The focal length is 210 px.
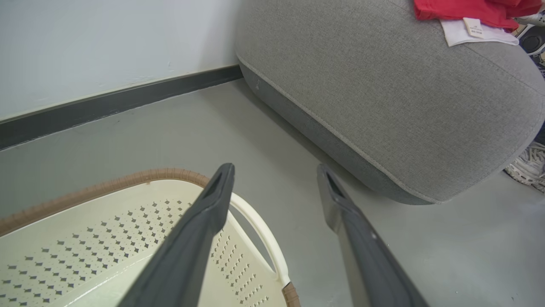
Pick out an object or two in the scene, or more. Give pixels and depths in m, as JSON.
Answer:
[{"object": "dark baseboard", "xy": [107, 108], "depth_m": 0.397}, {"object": "plain white wall", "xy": [107, 42], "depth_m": 0.333}]

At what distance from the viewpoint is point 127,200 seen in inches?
8.32

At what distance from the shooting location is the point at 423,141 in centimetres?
31.5

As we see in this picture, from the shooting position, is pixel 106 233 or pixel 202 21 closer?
pixel 106 233

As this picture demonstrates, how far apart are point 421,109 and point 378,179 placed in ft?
0.49

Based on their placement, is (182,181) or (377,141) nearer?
(182,181)

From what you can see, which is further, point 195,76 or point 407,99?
point 195,76

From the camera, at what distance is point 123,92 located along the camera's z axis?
0.40 m

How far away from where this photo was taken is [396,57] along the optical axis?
0.29 metres

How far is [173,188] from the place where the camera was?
0.763ft

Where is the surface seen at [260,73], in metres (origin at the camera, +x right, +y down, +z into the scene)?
(-0.028, -0.200, 0.455)

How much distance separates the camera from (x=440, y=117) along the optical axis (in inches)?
11.35

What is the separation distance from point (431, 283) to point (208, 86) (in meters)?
0.68

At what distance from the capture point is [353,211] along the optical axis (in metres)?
0.09

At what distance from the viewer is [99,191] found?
0.612 feet

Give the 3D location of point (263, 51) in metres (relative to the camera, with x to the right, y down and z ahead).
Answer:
(-0.019, -0.232, 0.424)

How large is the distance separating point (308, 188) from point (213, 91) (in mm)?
354

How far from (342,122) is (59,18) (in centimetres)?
46.6
